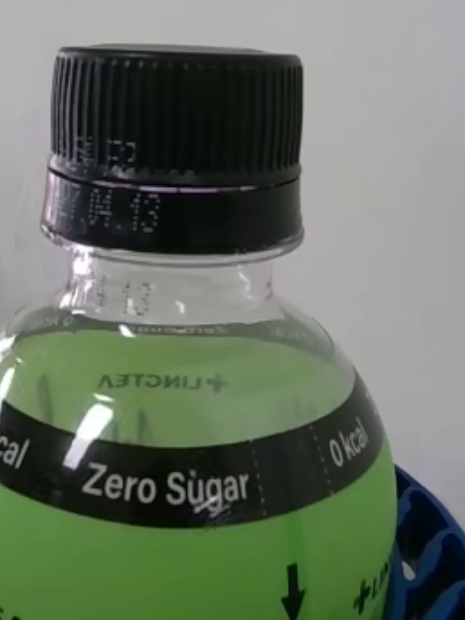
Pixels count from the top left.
The surface at (451, 107) appears at a camera distance of 29.8 cm.
The depth of the surface at (345, 110) is 34.0 cm.
The segment joining the surface at (345, 110) and the surface at (350, 107) has a length of 0.4 cm.
The estimated depth of the surface at (462, 47) from the camera is 28.4 cm.
Between the surface at (350, 107) and the surface at (33, 0), the more distant from the lens is the surface at (33, 0).
By my estimate, the surface at (330, 289) is 39.3 cm from the camera.
distance from the surface at (177, 26) to the surface at (33, 0) is roughly 15.5 cm
In this image, the depth of the surface at (177, 26) is roughly 39.1 cm.
